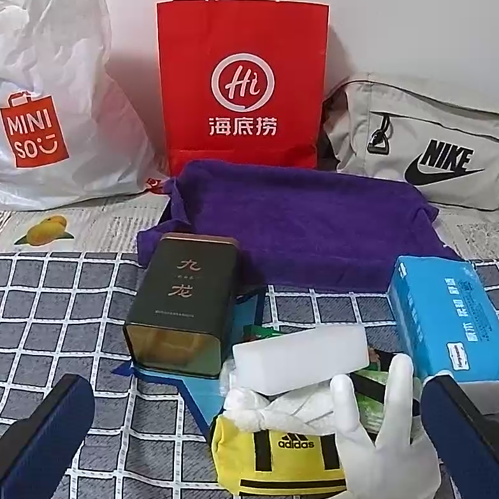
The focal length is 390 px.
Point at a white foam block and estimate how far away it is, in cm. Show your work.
Position in the image: (273, 365)
Edges: (233, 374), (367, 346)
Size in pixels = √((367 - 233)² + (374 - 346)²) = 137 px
Physical size ≈ 9.2 cm
Distance = focal length · physical size / size in pixels = 390 · 9.2 / 137 = 26.2 cm
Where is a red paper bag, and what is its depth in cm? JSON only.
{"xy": [241, 66], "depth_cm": 47.7}
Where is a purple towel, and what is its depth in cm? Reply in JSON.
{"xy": [305, 227], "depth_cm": 49.5}
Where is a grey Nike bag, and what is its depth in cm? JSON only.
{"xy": [436, 138], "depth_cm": 53.0}
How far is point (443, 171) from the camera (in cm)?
54.4
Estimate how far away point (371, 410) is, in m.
0.252
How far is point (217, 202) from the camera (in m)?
0.533
